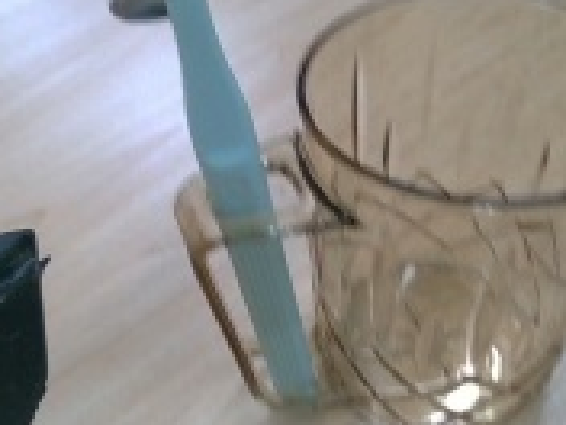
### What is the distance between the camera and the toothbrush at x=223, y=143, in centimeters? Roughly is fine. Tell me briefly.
The depth of the toothbrush at x=223, y=143 is 14 cm.

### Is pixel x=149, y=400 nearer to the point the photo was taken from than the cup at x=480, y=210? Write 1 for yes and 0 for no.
0

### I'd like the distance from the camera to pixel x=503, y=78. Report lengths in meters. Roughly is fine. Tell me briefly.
From the viewpoint of this photo, pixel x=503, y=78 is 0.19 m away.

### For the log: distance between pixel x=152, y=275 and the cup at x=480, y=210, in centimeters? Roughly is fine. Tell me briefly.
The straight-line distance between pixel x=152, y=275 and the cup at x=480, y=210 is 15 cm.

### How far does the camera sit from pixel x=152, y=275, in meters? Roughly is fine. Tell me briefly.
The distance between the lens and pixel x=152, y=275 is 0.25 m.

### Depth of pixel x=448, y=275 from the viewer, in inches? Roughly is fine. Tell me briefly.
Measured from the camera, pixel x=448, y=275 is 6 in away.

